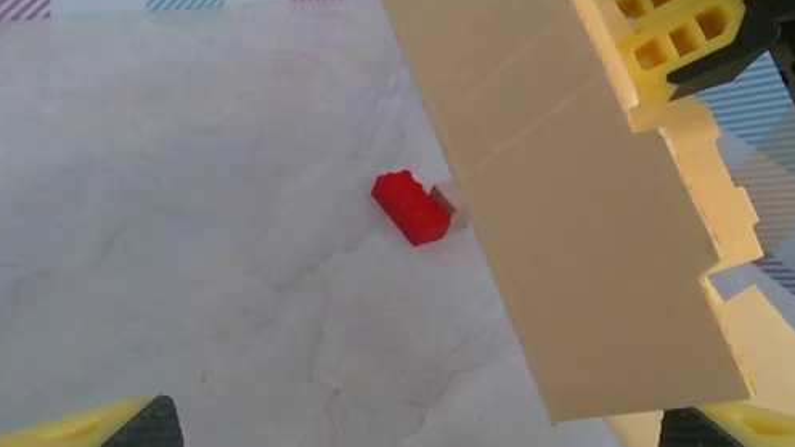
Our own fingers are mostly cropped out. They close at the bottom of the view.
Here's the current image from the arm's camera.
### Estimate how much forward motion is left before the fingertips come level with the small red brick.
approx. 37.1 cm

